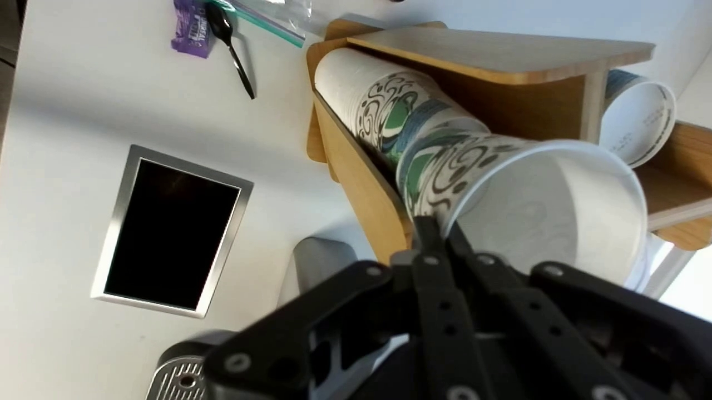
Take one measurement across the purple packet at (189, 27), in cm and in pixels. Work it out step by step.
Physical size ≈ 4.3 cm
Edge pixels: (176, 27), (209, 29)
Apparent size = √((209 − 176)² + (29 − 27)²) = 33 px
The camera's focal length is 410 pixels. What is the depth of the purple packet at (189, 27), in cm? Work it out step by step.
Depth = focal length × physical size ÷ apparent size = 410 × 4.3 ÷ 33 = 53.4 cm
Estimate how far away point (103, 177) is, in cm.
61.5
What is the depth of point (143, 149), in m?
0.612
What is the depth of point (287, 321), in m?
0.098
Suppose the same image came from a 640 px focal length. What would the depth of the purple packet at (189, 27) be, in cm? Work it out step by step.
Depth = focal length × physical size ÷ apparent size = 640 × 4.3 ÷ 33 = 83.4 cm
